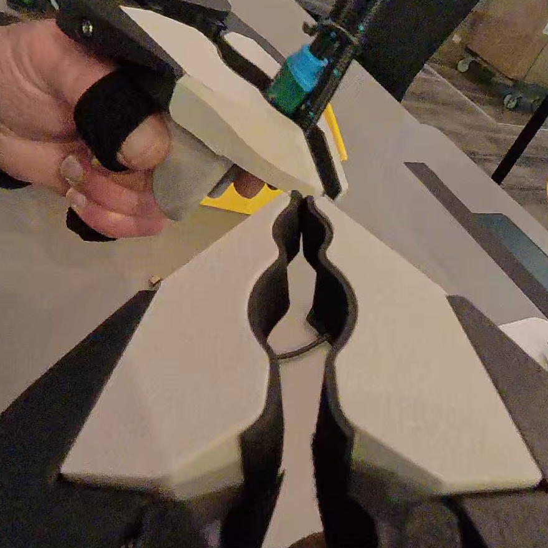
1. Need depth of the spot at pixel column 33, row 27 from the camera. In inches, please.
7.6 inches
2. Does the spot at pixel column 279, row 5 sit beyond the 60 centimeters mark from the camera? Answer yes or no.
Yes
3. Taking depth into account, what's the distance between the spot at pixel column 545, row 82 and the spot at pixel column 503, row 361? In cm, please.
438.1 centimeters
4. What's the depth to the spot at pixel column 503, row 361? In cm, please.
8.0 centimeters
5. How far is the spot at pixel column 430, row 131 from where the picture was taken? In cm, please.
92.8 centimeters
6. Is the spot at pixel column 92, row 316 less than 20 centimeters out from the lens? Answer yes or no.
No
